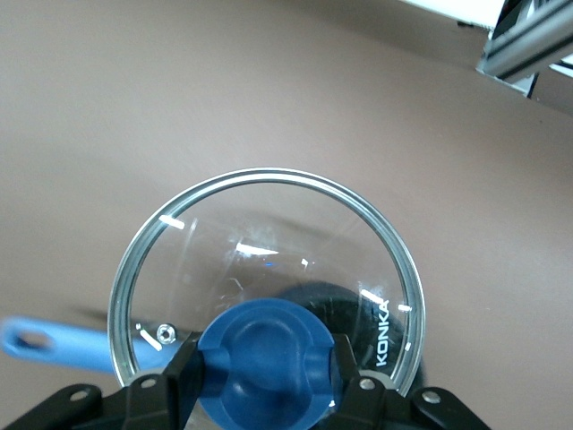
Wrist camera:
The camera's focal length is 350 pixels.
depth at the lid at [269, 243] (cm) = 21.7
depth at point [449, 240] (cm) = 39.3
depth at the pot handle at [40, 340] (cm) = 26.9
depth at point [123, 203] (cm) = 35.9
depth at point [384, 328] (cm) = 19.5
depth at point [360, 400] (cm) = 10.4
